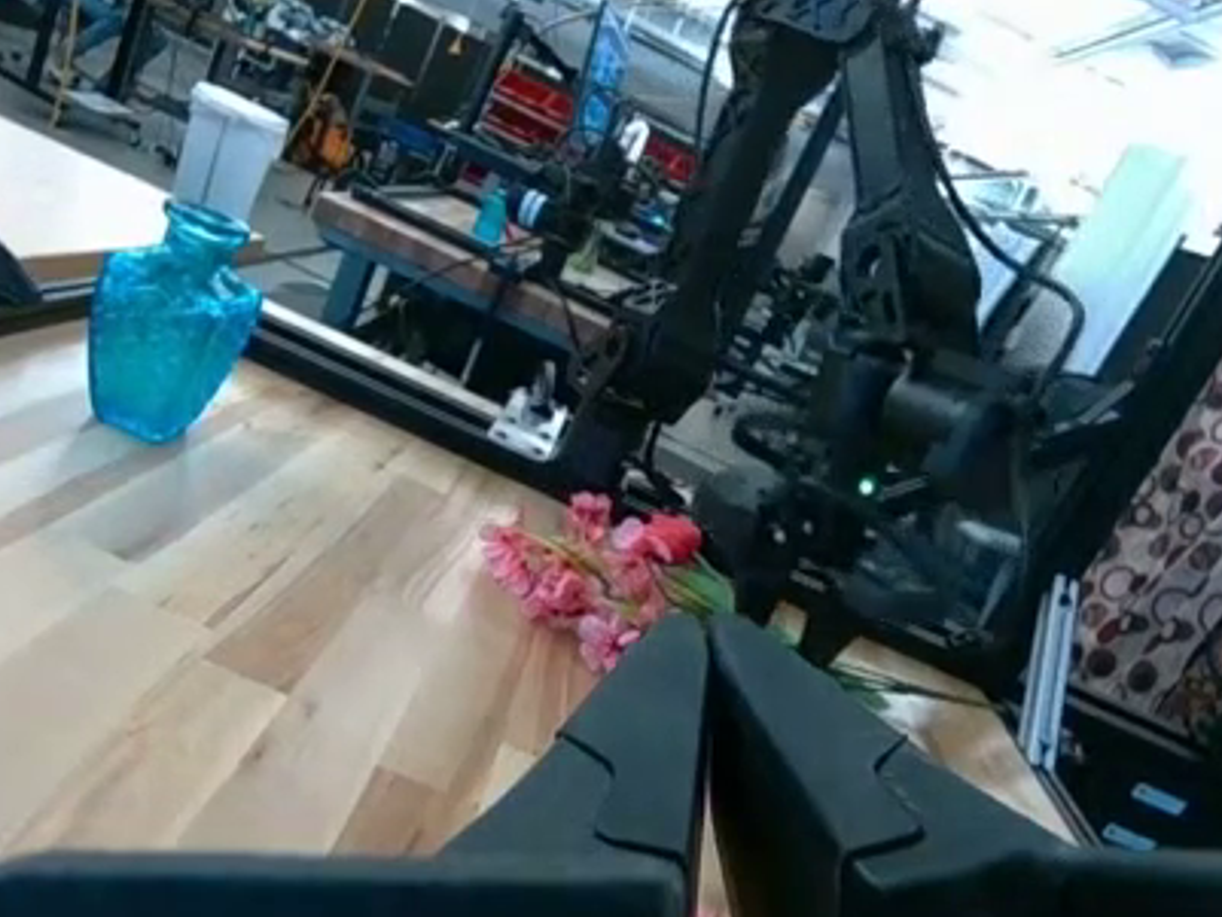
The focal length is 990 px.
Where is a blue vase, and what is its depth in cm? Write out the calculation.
Pixel: (178, 306)
Edges: (119, 425), (216, 211)
Span in the image = sqrt((216 - 119)^2 + (425 - 211)^2) = 235 px
Physical span: about 12.9 cm
Distance = focal length * physical span / span in the image = 990 * 12.9 / 235 = 54.3 cm
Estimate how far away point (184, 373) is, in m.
0.543
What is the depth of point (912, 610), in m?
0.538
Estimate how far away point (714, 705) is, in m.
0.089
